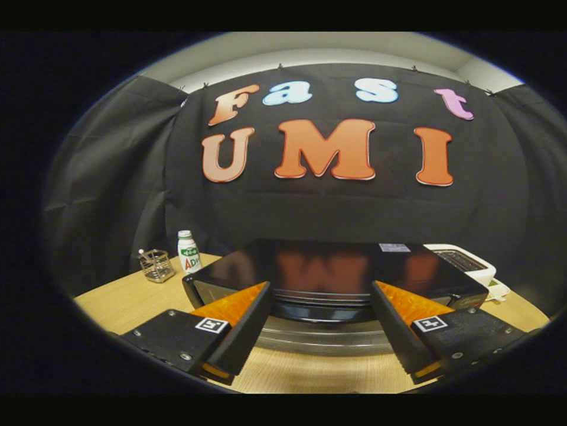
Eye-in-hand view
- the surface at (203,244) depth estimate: 921 mm
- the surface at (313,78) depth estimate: 605 mm
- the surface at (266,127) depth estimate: 702 mm
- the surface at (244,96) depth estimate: 717 mm
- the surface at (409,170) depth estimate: 552 mm
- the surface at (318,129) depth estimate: 634 mm
